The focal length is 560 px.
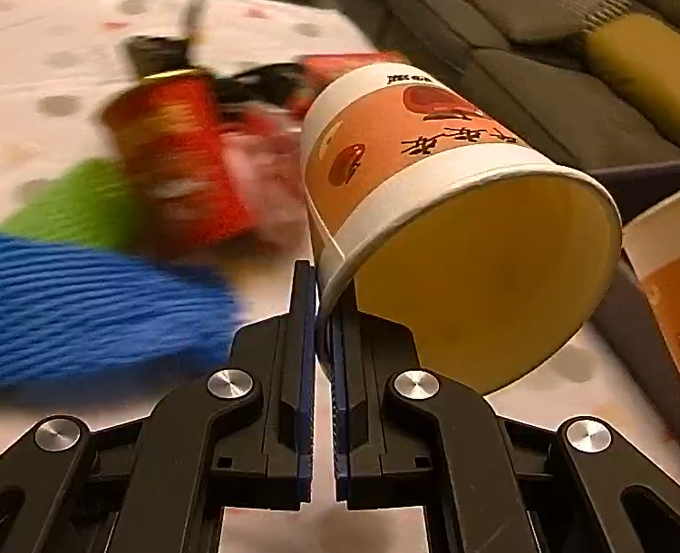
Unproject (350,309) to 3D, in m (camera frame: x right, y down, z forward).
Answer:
(0.002, 0.006, 0.106)

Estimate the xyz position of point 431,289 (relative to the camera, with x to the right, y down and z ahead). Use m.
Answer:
(0.024, 0.004, 0.148)

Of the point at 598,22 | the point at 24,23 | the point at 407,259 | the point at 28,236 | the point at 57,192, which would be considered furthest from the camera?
the point at 598,22

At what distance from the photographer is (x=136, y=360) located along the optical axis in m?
0.216

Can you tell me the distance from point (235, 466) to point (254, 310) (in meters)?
0.212

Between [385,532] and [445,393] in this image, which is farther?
[385,532]

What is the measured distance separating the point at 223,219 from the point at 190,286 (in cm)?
3.6

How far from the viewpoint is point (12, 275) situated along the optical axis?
0.689 feet

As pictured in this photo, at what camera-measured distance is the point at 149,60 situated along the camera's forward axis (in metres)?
0.311

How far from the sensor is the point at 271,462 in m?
0.076

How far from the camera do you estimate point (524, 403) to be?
28.7 cm

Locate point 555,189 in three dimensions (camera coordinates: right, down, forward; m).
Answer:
(0.051, -0.019, 0.123)

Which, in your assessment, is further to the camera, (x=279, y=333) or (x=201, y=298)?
(x=201, y=298)

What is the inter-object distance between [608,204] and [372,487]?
75mm

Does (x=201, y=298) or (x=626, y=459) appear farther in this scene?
(x=201, y=298)

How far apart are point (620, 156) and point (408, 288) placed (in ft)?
4.425

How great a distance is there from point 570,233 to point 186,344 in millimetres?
163

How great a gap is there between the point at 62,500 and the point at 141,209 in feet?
0.722

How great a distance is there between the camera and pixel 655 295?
6.12 inches

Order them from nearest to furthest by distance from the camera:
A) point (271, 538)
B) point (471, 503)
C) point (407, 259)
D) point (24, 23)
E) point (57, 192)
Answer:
point (471, 503) → point (407, 259) → point (271, 538) → point (57, 192) → point (24, 23)

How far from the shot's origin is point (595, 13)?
166.9 cm

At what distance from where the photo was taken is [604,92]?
1.552 m

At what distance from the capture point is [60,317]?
0.211 m
